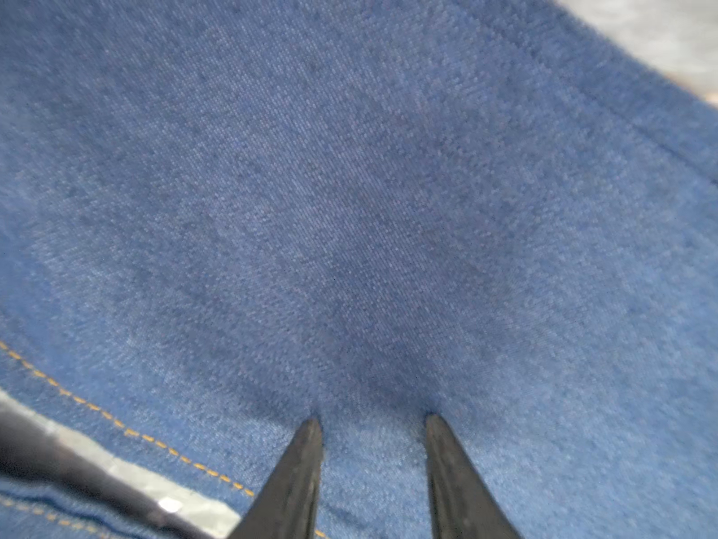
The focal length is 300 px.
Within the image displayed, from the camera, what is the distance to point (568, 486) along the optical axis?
9.8 centimetres

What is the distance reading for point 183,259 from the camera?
90 millimetres

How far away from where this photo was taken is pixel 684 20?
0.219ft

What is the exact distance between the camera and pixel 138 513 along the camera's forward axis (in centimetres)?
11.6

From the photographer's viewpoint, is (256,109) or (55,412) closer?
(256,109)

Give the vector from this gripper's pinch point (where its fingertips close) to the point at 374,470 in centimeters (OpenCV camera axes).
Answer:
(0.4, 1.4, 0.8)

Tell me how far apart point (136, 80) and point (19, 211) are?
0.051 meters

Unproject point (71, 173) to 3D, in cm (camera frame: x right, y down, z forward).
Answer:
(-8.0, -2.5, 8.5)

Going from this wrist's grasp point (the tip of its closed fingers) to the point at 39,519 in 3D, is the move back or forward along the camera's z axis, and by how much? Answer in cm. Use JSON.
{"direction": "forward", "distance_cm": 2.5}

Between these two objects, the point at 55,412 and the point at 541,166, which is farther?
the point at 55,412

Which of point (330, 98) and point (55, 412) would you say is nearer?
point (330, 98)

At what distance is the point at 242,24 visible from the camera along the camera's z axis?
7.4 centimetres

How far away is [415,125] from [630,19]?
0.173 ft

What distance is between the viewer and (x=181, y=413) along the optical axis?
0.337 ft

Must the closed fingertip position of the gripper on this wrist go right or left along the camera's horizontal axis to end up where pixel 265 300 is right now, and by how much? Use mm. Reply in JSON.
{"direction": "left", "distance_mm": 29}

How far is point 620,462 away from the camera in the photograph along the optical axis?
0.095 m

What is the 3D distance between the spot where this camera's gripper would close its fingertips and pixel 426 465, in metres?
0.024

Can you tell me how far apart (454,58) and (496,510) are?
0.094 m

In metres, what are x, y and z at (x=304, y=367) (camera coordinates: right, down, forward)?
(-0.017, 0.029, 0.096)

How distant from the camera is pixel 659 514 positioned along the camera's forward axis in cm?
9.8

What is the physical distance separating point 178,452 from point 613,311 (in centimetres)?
14.4

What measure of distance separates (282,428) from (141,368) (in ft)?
0.160

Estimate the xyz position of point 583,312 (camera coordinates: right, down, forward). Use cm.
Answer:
(6.3, 1.1, 8.4)

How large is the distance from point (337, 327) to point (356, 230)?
0.028m

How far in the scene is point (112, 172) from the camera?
0.084 meters
